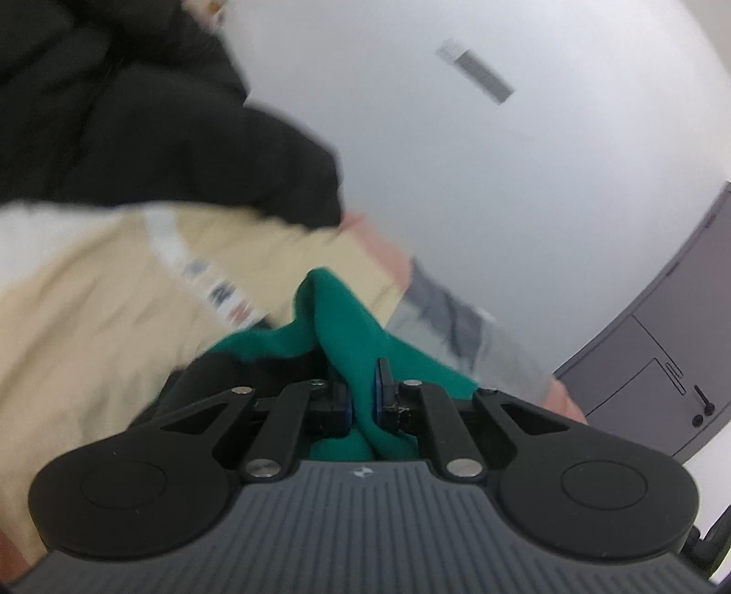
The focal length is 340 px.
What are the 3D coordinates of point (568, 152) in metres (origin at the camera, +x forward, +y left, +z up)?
(1.169, -0.853, 0.559)

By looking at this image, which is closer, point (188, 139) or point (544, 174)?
point (188, 139)

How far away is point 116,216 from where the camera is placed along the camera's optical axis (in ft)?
0.659

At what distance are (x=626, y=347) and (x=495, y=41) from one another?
1.499 meters

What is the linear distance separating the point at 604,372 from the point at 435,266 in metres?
1.006

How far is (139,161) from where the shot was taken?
21.7cm

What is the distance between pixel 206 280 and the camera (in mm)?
238

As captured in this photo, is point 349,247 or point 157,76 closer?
point 157,76

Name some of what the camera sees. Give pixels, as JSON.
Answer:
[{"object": "green garment", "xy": [347, 329]}]

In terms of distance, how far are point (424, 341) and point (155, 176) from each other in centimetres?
33.7

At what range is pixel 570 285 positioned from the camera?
55.41 inches

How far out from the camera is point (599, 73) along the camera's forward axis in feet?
3.211

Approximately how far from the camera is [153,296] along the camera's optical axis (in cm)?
19.6

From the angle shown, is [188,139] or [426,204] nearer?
[188,139]

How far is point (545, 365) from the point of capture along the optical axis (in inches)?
63.31

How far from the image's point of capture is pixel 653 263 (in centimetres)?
126.5

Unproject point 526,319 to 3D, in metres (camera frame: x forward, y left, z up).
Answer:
(1.511, -0.774, -0.164)

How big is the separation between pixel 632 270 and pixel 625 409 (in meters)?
0.680
